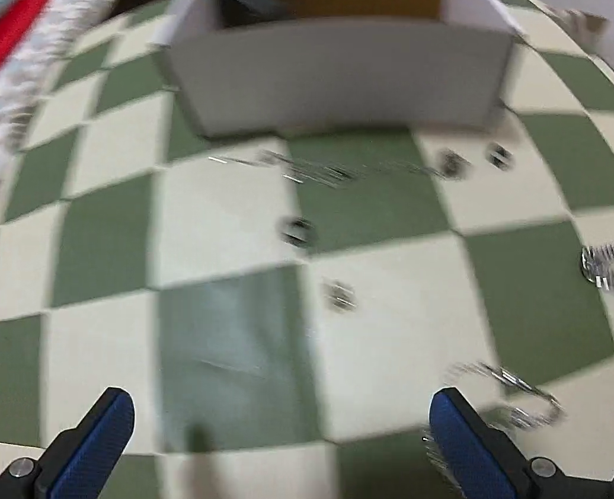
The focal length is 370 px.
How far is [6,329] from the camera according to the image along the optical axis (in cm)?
16.3

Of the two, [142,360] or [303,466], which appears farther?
[142,360]

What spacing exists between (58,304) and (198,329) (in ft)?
0.298

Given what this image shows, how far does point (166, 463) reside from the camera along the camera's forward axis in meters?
0.126

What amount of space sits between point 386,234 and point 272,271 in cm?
5.4

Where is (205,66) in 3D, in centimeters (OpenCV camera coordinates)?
(-4.8, -9.1, 15.8)

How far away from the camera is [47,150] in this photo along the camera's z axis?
0.230 meters

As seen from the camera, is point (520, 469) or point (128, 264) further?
point (128, 264)

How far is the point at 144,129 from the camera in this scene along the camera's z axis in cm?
21.8

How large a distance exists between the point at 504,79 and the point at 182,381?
0.700 ft

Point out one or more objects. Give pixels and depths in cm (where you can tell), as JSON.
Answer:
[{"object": "open white cardboard box", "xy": [337, 77], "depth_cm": 16.5}, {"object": "thin chain", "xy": [337, 169]}]

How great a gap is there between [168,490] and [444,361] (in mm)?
129

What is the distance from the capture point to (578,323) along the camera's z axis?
134 mm

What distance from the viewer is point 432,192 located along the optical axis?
6.76 inches

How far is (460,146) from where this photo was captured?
0.183 meters

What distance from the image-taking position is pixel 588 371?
0.124 m

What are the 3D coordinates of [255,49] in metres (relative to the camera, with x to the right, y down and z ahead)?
(-0.022, -0.094, 0.150)
